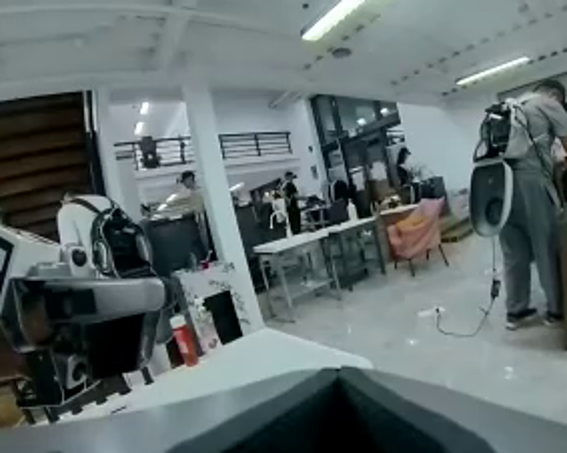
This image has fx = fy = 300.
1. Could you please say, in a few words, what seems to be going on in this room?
People working in a workshop-like room
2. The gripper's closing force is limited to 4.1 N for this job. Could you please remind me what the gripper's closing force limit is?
It is 4.1 N.
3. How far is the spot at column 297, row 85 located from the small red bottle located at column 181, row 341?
11.0 feet
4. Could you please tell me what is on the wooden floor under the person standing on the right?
The floor there is actually pale, shiny and smooth rather than wooden, and a dark cable with a small white item lies on it.
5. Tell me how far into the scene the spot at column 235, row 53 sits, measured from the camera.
9.9 feet
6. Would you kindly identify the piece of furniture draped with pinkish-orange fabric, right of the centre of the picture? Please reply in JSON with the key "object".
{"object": "chair"}
